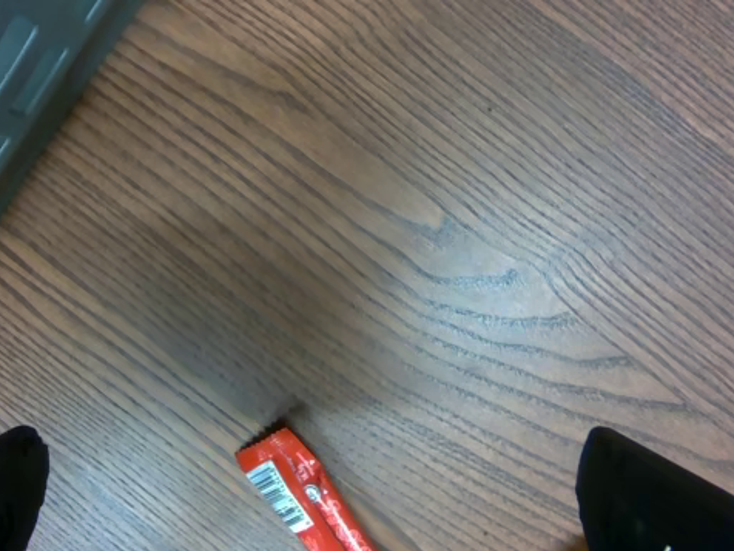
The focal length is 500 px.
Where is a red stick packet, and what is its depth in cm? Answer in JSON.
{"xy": [281, 465], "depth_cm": 21.7}
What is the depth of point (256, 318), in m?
0.223
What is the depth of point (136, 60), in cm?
21.6
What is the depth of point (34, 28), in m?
0.156
